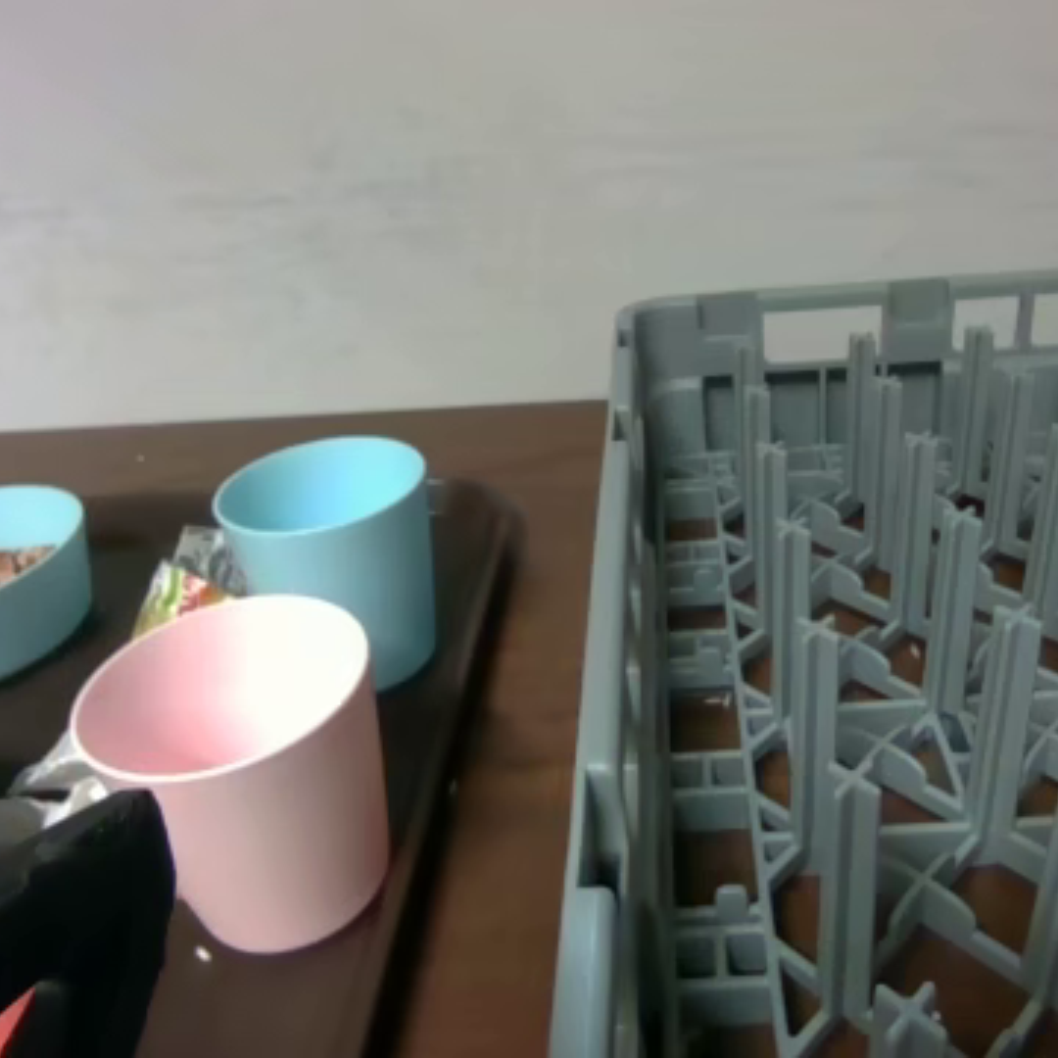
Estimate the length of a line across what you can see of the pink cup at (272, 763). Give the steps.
Real size ≈ 10.0 cm
Endpoints: (173, 621), (368, 900)
Apparent size = √((368 − 173)² + (900 − 621)²) = 340 px
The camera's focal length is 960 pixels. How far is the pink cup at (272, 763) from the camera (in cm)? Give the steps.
Distance = focal length × real size ÷ apparent size = 960 × 10.0 ÷ 340 = 28.2 cm
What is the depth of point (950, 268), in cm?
57.4
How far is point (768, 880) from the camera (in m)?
0.27
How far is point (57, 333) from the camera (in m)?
0.62
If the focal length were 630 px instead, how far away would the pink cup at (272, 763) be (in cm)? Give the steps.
Distance = focal length × real size ÷ apparent size = 630 × 10.0 ÷ 340 = 18.5 cm
